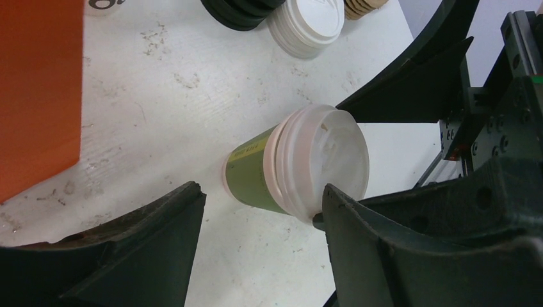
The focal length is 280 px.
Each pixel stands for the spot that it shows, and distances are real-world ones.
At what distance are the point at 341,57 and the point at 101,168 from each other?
35.6 cm

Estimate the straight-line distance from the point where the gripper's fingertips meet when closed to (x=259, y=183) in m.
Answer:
0.063

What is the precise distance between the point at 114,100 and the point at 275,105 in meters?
0.173

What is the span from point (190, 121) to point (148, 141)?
0.146 feet

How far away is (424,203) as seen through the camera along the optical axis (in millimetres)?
118

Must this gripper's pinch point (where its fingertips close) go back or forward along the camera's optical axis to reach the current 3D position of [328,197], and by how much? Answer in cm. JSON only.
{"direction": "back", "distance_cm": 1.9}

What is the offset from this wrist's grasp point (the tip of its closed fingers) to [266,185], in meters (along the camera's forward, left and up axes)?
(0.051, -0.003, -0.004)

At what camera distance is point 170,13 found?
27.5 cm

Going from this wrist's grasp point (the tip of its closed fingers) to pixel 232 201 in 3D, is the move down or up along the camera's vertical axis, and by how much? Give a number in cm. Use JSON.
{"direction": "down", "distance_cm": 2.9}

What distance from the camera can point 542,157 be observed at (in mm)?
84

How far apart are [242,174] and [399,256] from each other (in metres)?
0.187

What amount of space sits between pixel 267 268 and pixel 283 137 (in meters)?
0.175

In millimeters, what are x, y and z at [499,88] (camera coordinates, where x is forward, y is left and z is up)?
(149, -125, 37)

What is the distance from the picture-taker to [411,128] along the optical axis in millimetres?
515

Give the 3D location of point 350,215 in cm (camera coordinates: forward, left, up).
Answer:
(9.6, -2.8, -2.1)

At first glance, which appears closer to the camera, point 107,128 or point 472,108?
point 472,108

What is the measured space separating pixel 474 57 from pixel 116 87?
0.657 meters

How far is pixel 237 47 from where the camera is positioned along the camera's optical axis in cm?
31.5

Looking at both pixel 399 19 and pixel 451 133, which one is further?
pixel 399 19

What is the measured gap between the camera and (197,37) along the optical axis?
289 mm

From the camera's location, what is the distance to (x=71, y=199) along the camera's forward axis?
0.687 ft

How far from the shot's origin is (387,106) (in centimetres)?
20.5

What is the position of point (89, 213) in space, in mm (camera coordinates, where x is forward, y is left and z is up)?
(215, 141, -45)

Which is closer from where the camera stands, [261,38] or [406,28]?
[261,38]

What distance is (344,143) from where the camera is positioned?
0.200 metres

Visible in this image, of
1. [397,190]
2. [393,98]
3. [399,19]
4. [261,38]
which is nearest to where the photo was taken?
[393,98]

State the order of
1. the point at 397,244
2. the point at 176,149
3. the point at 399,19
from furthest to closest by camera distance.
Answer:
the point at 399,19 > the point at 176,149 > the point at 397,244
